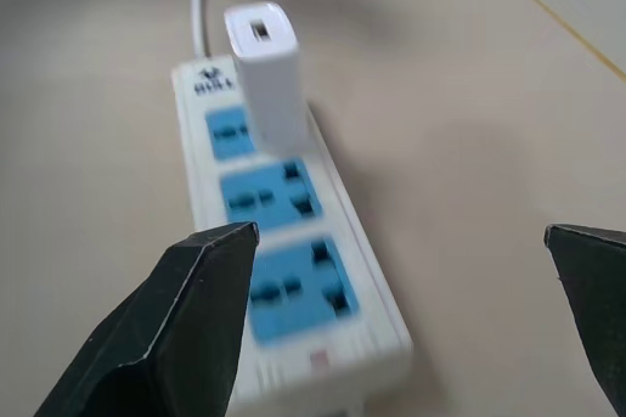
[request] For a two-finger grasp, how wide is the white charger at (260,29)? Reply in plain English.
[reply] About 2.3 cm, judging by the image.
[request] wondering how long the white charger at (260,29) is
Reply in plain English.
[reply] Maybe 6.3 cm.
